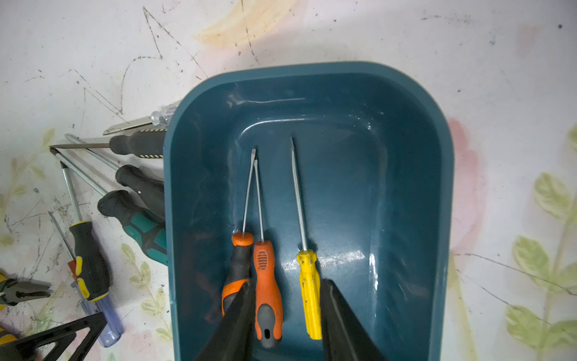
(1) Where is the teal-handled screwdriver @ (143, 227) left-right relative to the gripper fingers, and how far? Roughly is fine.
Solution: About 5 in left, I think.
(2) How far forward is the teal-handled screwdriver @ (143, 227), measured from the fingertips along where the gripper points? Roughly is fine.
Solution: Still 3 in.
